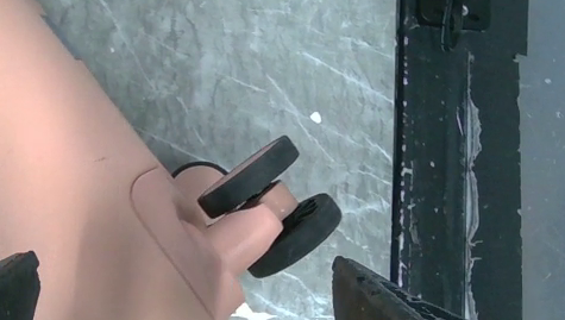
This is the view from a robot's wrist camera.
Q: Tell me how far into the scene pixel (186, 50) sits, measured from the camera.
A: Estimated at 44 centimetres.
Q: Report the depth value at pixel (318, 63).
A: Maybe 47 centimetres.
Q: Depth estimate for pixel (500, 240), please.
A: About 49 centimetres from the camera.
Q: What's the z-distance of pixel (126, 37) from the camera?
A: Its depth is about 43 centimetres.
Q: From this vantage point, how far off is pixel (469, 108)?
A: The depth is 50 centimetres.
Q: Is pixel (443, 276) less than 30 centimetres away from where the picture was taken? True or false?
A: false
